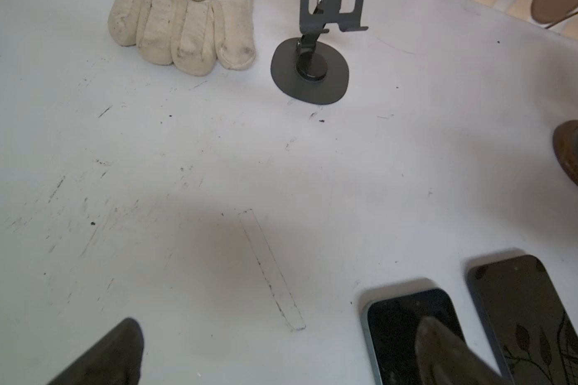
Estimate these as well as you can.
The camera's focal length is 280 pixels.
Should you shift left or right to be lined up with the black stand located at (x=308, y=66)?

Right, no doubt.

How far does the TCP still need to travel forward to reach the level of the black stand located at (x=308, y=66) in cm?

Around 23.6 cm forward.

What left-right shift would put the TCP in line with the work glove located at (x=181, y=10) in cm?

For the work glove located at (x=181, y=10): 9.6 cm left.

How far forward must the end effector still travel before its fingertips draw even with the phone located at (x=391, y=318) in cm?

It's 7.2 cm.

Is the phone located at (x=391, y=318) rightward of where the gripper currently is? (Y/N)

Y.

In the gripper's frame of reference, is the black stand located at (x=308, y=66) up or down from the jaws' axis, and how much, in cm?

In the end effector's frame, the vertical correction needed to align with the black stand located at (x=308, y=66) is 5.4 cm up.

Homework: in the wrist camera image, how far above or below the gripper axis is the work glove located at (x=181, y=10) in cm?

Around 10.1 cm up, I think.

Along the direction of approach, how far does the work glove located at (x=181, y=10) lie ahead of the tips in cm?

Something like 24.6 cm.

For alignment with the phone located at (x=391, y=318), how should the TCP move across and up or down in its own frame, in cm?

In the end effector's frame, pointing the fingers straight at the phone located at (x=391, y=318) calls for a shift of 7.9 cm right and 8.7 cm down.

